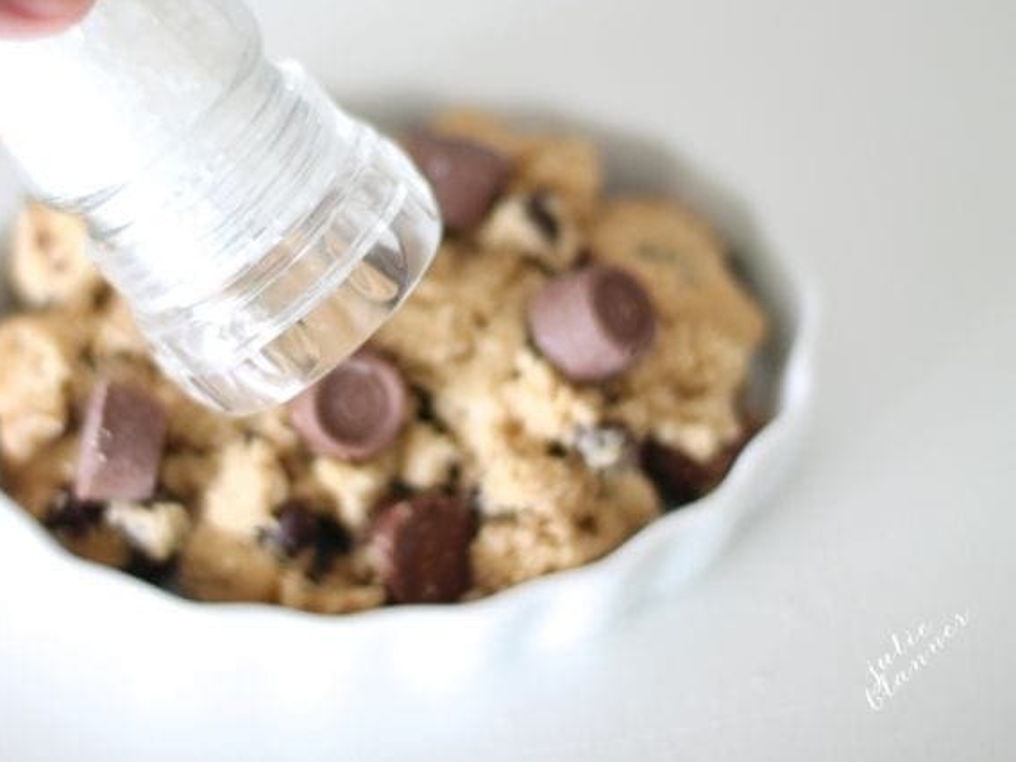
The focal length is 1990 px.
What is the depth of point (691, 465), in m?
0.341
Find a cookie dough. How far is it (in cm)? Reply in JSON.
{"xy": [408, 406], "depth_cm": 34.3}
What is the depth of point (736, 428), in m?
0.342
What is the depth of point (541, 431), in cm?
33.9
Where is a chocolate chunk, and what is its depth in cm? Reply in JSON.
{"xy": [592, 322], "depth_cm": 33.3}
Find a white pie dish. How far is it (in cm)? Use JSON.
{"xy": [542, 594], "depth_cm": 31.9}
